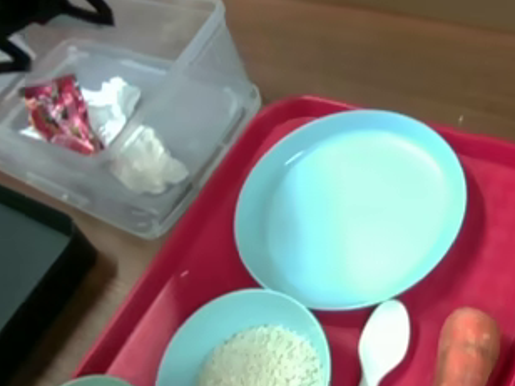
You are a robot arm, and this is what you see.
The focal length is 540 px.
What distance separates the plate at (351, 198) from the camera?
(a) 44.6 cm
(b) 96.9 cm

a

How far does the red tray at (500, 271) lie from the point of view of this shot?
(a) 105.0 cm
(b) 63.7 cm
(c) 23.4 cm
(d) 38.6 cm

d

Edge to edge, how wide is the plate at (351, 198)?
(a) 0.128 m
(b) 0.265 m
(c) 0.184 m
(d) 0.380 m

c

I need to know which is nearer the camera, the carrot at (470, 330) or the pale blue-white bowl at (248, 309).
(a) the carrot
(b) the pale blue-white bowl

a

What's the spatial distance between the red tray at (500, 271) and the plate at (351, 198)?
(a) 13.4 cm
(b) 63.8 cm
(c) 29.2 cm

a

